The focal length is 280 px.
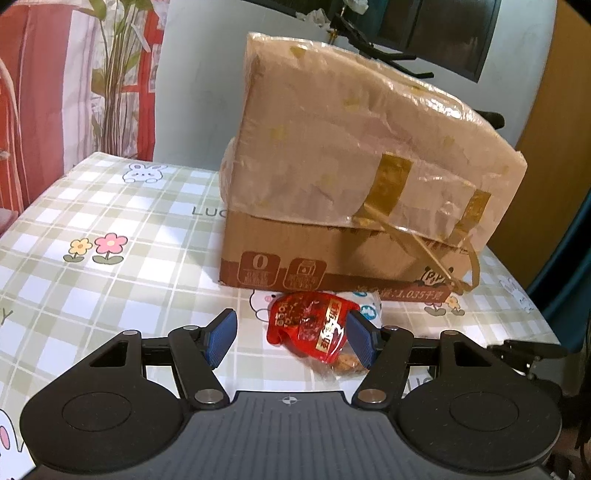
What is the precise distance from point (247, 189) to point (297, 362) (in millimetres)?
150

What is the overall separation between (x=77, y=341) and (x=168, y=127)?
1.09 meters

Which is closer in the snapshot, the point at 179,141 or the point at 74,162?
the point at 74,162

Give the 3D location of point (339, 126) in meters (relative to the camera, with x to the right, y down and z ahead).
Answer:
(0.034, -0.086, 0.176)

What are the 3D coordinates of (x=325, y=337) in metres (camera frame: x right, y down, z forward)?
(0.030, 0.075, 0.230)

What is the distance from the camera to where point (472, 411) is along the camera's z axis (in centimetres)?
4.7

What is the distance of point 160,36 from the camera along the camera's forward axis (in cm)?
52.3

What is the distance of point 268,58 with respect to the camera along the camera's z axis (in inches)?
5.71

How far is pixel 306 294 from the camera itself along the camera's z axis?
268mm

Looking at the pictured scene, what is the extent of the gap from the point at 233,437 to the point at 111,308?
0.23m

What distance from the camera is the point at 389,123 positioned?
0.17 metres

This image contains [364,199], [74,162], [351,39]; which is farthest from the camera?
[351,39]

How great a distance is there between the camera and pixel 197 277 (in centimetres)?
27.4

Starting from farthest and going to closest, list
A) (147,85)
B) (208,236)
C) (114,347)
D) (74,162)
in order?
(147,85)
(74,162)
(208,236)
(114,347)

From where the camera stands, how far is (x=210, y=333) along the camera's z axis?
0.10 m

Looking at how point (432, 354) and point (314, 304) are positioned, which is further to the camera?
point (314, 304)

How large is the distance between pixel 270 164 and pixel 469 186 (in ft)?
0.60

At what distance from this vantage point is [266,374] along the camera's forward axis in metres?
0.21

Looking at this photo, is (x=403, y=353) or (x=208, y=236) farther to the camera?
(x=208, y=236)

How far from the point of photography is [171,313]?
0.763ft

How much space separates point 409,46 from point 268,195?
1699mm

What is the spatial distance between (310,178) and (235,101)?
124.3 cm

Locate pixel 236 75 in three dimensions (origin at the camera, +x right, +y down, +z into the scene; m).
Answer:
(-0.258, -0.833, 1.108)
